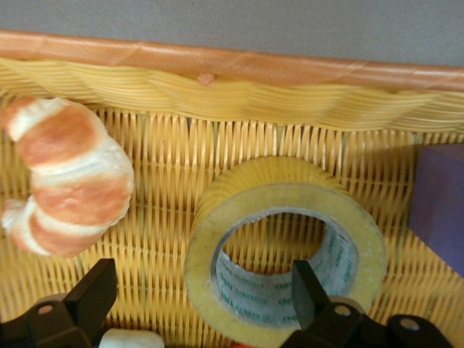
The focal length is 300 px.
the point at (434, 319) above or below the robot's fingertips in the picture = below
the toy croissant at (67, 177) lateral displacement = 7.0 centimetres left
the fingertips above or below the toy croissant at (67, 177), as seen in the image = below
